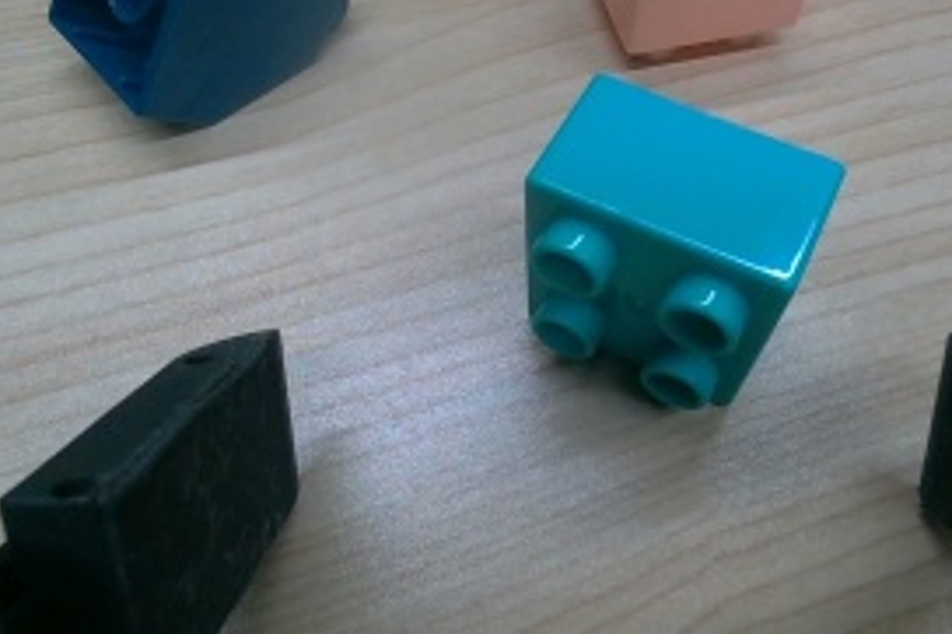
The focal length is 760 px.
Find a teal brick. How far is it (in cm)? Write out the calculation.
Location: (677, 243)
Opposite edges: (525, 190), (789, 300)
Size in the image = √((789 − 525)² + (300 − 190)²) = 286 px
Physical size ≈ 3.2 cm
Depth = focal length × physical size ÷ size in the image = 760 × 3.2 ÷ 286 = 8.5 cm
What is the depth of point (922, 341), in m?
0.11
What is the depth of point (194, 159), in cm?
12.7
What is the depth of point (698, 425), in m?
0.10
